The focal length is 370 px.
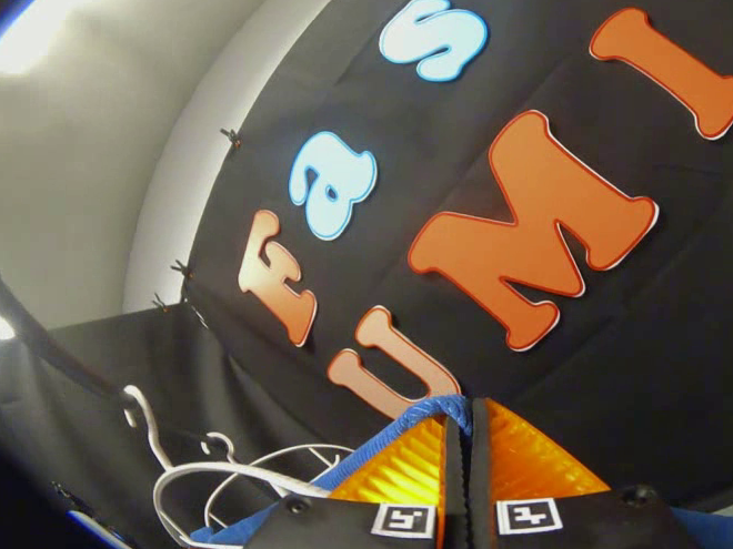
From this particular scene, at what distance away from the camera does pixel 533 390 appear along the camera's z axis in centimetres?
58.9

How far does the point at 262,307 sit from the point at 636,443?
3.116 feet

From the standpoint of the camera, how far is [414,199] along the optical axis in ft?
2.137

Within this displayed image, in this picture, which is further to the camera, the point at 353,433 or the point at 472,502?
the point at 353,433

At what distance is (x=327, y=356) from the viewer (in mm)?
835

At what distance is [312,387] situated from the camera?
2.840ft

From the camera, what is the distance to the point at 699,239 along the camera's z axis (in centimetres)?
37.3

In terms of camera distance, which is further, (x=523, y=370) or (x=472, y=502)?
(x=523, y=370)

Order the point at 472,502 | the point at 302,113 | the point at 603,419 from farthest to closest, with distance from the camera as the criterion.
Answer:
the point at 302,113
the point at 603,419
the point at 472,502

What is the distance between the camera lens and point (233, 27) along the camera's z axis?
1.694 metres

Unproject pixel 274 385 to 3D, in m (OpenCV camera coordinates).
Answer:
(-0.251, 0.323, 0.872)

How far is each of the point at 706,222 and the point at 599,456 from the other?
593 millimetres

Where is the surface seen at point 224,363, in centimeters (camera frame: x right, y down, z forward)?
(-40.6, 27.6, 91.4)

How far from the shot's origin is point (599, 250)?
475mm

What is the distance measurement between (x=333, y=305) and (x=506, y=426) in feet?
2.296

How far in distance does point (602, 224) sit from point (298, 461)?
913 mm

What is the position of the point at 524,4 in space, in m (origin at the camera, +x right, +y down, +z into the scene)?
(0.261, -0.598, 0.450)

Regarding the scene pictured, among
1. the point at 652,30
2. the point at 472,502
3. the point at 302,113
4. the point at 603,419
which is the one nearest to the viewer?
the point at 472,502

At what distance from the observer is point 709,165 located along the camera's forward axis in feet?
1.101

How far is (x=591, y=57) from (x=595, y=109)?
0.120 metres

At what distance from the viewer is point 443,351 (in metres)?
0.671

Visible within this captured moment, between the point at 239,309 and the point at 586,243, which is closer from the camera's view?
the point at 586,243

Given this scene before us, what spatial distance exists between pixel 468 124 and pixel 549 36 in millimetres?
258
